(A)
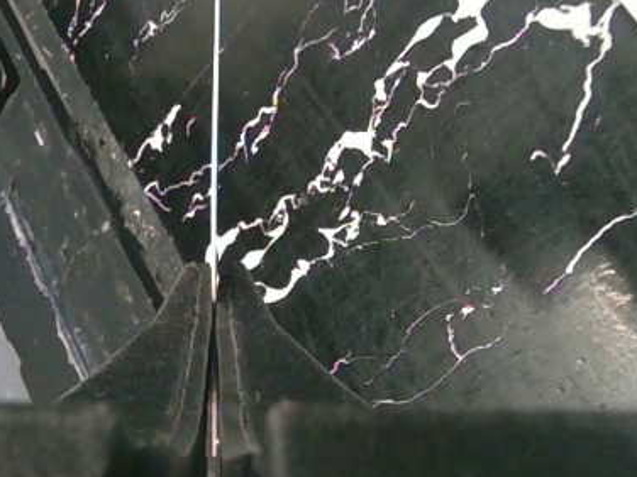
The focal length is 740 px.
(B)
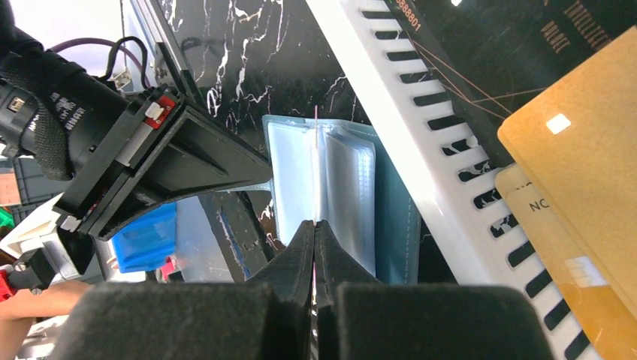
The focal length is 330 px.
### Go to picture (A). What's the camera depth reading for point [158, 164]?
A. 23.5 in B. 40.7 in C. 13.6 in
C. 13.6 in

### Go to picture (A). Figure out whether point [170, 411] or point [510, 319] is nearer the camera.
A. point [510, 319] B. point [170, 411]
B. point [170, 411]

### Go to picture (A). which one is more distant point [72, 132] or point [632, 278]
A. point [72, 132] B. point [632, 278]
A. point [72, 132]

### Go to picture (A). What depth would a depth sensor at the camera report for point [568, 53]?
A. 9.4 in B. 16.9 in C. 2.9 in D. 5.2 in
A. 9.4 in

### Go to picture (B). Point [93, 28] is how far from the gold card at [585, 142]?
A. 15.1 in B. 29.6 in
B. 29.6 in

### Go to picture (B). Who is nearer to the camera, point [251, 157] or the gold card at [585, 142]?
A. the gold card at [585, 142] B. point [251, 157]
A. the gold card at [585, 142]

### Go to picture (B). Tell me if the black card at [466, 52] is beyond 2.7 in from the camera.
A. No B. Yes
B. Yes

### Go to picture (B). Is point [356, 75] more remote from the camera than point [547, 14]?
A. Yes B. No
A. Yes

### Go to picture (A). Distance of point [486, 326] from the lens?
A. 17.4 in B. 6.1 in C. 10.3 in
C. 10.3 in

